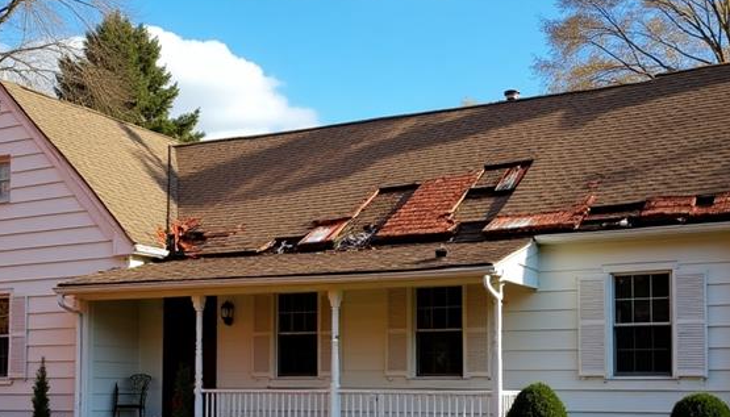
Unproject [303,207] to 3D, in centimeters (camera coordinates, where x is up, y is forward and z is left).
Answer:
(2, 1770, 113)

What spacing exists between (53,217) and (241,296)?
3.91m

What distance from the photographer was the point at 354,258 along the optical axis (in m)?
14.8

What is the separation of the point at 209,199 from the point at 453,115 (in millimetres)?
5068

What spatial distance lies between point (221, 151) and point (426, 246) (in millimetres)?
7642

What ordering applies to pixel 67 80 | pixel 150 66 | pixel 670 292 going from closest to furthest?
pixel 670 292 < pixel 67 80 < pixel 150 66

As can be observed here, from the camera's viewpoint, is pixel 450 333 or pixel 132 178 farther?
pixel 132 178

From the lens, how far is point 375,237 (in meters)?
15.8

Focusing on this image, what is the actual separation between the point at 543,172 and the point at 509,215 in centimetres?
132

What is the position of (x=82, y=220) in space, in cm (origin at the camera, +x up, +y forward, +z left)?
(-21, 1735, 511)

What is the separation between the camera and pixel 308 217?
56.6 ft

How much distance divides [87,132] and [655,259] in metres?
11.5

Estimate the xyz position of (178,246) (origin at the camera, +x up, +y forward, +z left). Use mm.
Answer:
(-701, 17707, 3436)

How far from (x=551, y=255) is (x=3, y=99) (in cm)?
1092

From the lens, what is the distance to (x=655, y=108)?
1677 cm

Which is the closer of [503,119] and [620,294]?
[620,294]

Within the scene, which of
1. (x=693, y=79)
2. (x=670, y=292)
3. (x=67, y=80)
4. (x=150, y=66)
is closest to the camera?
(x=670, y=292)

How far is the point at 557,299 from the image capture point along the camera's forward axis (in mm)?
14187

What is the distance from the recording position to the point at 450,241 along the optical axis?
15.0 metres

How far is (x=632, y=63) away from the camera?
1359 inches

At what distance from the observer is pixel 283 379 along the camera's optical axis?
1614cm

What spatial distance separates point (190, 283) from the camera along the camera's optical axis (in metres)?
15.0
